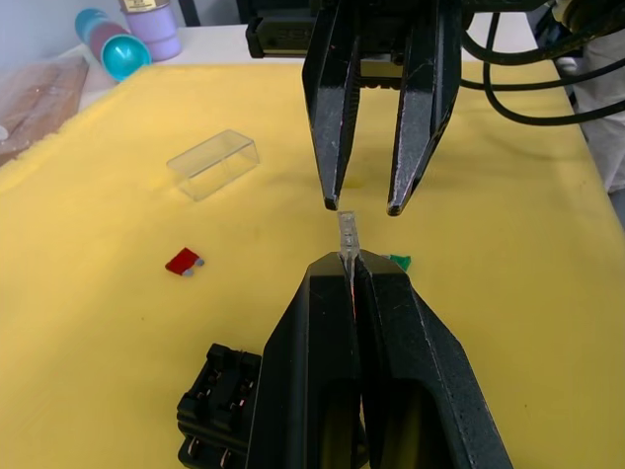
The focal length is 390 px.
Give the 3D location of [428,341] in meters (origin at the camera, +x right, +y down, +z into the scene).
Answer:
(0.019, 0.017, 0.063)

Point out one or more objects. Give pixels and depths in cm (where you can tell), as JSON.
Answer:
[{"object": "green fuse", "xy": [399, 262]}, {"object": "pale fuse", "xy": [347, 235], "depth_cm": 9.7}, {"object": "clear cover", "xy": [212, 164]}, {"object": "yellow mat", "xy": [115, 322]}, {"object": "red fuse", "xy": [183, 262], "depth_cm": 24.9}]

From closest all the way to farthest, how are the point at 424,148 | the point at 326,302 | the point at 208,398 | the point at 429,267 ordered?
the point at 326,302 < the point at 424,148 < the point at 208,398 < the point at 429,267

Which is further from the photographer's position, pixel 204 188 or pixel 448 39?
pixel 204 188

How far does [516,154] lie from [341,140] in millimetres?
228

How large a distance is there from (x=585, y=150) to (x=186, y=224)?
0.972 ft

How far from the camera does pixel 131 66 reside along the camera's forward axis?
1.859 ft

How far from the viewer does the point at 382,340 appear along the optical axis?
0.210 ft

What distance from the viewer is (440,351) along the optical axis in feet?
0.209

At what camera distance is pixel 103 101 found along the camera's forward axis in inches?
19.45

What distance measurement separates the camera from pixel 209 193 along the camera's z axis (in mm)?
303

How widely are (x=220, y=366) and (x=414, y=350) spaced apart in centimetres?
12.5

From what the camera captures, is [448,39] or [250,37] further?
[250,37]

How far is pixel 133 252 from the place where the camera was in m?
0.264

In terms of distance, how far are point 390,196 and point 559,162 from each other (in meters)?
0.233

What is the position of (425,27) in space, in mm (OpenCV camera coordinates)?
(33, -62, 113)

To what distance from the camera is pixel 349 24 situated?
118mm

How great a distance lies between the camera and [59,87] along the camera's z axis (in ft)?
1.771
